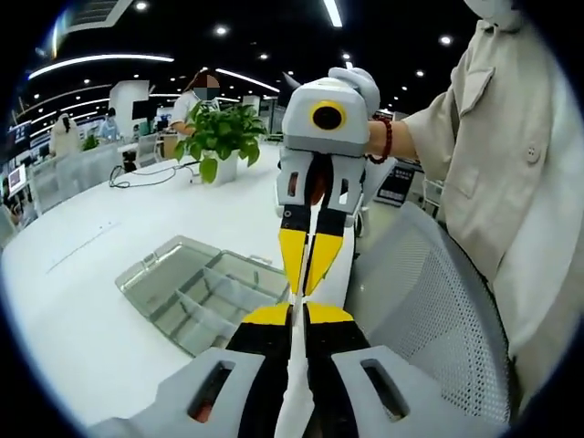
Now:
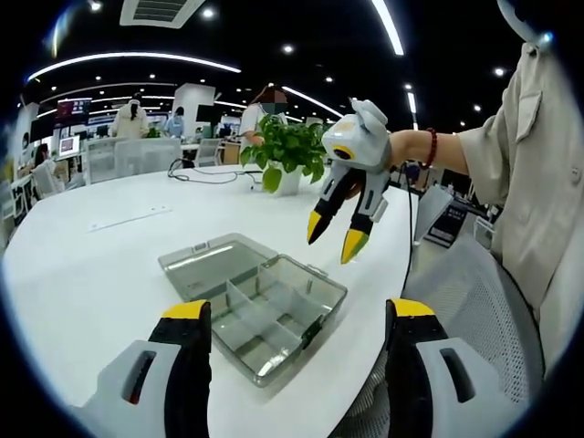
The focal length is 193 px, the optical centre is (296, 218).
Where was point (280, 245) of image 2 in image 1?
[221, 241]
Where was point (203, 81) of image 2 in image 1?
[136, 76]
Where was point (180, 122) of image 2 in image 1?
[113, 124]
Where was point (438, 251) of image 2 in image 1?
[389, 211]
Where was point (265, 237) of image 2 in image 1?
[209, 233]
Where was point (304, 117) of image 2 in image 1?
[240, 96]
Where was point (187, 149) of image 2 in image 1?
[126, 150]
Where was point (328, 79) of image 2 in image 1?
[263, 56]
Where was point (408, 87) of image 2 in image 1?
[346, 56]
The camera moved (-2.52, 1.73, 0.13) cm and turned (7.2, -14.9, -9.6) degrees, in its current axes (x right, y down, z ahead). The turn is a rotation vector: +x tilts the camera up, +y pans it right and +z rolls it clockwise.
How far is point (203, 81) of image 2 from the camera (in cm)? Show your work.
In image 1: (136, 76)
Lens distortion: too large to triangulate
Depth ≈ 404.2 cm
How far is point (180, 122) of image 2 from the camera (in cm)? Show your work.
In image 1: (113, 124)
Lens distortion: too large to triangulate
Depth ≈ 308.3 cm
